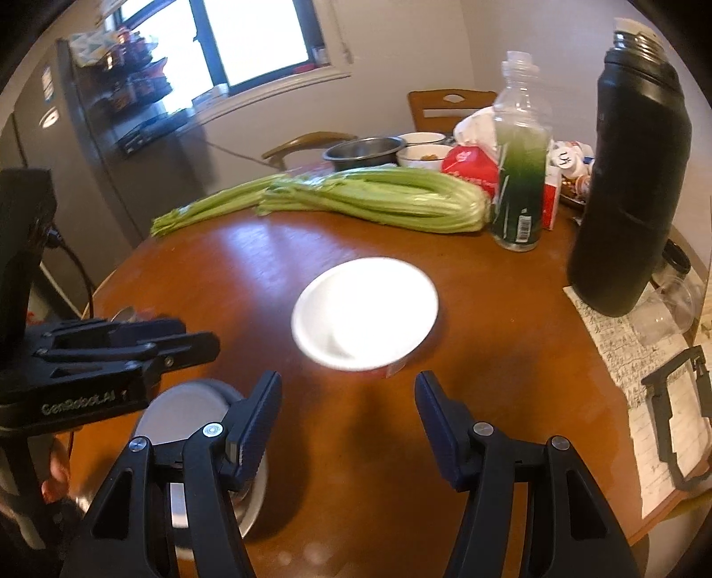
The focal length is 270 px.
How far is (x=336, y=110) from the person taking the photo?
3.551 ft

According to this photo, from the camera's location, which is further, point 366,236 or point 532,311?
point 366,236

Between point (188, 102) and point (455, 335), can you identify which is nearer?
point (455, 335)

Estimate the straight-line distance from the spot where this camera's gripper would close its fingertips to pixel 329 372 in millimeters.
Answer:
108

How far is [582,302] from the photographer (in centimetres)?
21.5

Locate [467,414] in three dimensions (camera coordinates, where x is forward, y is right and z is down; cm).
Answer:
(8.3, 4.0, 3.9)

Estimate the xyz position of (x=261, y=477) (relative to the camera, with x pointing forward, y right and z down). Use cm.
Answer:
(13.7, -5.5, 10.6)

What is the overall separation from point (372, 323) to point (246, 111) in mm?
1361

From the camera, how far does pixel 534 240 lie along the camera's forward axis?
0.270 metres

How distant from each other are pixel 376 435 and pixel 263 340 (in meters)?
0.151

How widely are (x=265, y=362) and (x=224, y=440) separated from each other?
7.39 inches

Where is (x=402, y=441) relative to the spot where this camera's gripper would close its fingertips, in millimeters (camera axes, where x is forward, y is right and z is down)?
(49, 36, 64)

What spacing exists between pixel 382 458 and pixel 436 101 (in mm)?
1229

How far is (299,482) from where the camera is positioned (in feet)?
0.554

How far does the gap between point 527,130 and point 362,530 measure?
0.360 metres

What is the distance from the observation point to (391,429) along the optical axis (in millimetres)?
187

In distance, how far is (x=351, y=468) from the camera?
0.171 metres

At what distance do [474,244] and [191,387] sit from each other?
336 millimetres

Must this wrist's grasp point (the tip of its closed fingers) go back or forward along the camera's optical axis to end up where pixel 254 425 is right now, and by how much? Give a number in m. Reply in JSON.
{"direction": "back", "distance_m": 0.048}

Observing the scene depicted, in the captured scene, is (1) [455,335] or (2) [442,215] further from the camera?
(2) [442,215]

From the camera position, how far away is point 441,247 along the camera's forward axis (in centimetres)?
31.9

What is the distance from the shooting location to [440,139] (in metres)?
0.490

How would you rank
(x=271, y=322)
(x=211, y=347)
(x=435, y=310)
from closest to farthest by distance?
(x=211, y=347)
(x=435, y=310)
(x=271, y=322)

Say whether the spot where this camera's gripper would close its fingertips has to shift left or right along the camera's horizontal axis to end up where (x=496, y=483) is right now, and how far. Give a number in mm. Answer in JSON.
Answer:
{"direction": "right", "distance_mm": 36}

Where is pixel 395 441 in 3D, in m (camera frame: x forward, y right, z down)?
(0.180, 0.032, 0.101)

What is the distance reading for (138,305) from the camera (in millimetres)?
381

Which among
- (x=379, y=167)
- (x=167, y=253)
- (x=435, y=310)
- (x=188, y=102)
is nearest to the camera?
(x=435, y=310)
